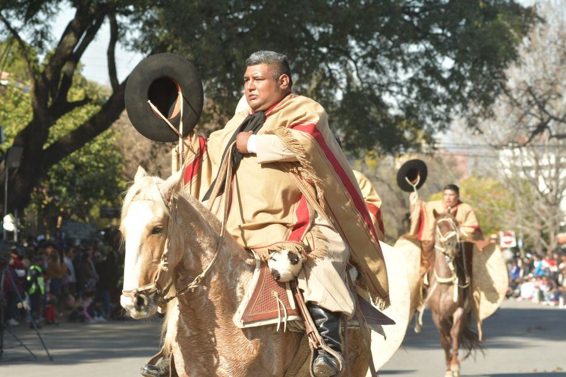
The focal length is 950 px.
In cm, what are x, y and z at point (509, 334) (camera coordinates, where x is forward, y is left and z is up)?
(1895, -452, -291)

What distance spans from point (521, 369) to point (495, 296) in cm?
108

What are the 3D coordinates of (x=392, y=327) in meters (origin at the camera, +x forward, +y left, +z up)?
(8.43, -0.97, -1.23)

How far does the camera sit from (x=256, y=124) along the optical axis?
221 inches

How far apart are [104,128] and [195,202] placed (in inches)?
624

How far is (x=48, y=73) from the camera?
20.3 m

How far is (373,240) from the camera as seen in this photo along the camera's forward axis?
6.07m

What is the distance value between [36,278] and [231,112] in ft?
19.2

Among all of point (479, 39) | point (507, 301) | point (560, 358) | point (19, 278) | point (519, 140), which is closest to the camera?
point (560, 358)

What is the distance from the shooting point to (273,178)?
5.37 meters

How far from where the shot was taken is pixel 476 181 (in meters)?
67.1

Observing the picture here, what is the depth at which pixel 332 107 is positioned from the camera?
76.6 feet

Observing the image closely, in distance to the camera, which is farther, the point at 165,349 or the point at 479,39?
the point at 479,39

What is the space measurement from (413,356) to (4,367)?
6047 millimetres

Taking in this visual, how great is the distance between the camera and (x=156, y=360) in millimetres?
5387

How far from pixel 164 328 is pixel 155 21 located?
14.7 meters

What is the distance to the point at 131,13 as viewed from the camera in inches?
765

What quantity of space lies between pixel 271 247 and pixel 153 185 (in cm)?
91

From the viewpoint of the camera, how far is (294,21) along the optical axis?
19.5m

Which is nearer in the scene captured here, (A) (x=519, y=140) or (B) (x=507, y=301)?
(B) (x=507, y=301)

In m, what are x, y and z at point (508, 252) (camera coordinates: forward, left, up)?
(38.94, -9.23, -2.61)

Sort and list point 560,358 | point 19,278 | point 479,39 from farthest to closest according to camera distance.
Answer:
1. point 479,39
2. point 19,278
3. point 560,358

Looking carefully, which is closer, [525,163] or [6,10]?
[6,10]
